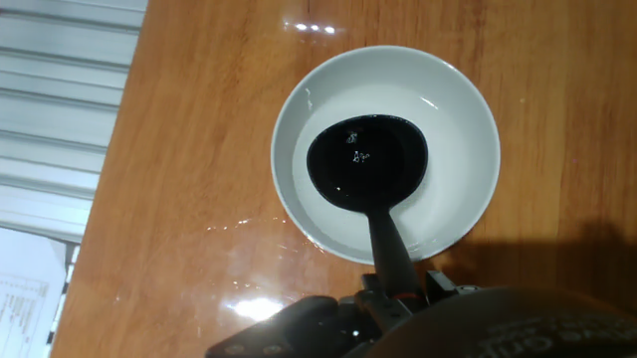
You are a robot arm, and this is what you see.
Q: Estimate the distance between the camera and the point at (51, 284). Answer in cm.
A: 42.3 cm
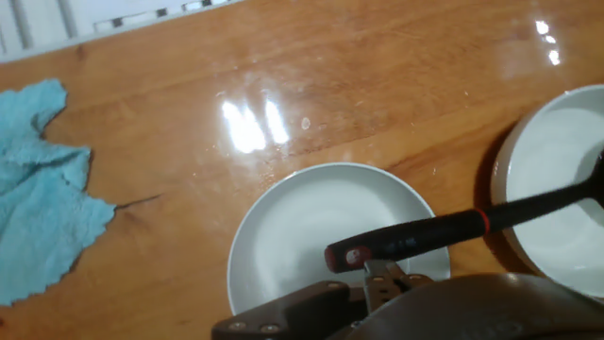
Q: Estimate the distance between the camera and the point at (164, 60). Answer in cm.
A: 42.7 cm
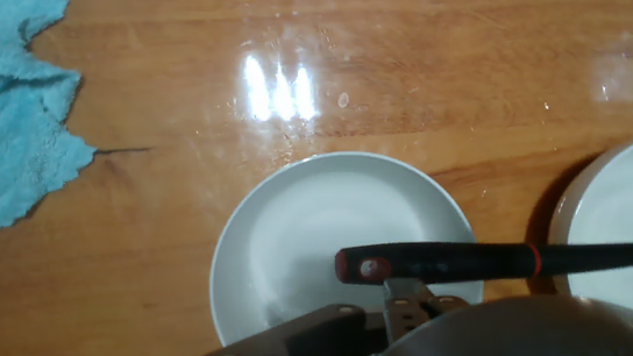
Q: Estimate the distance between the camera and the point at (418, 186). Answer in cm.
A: 37.6 cm
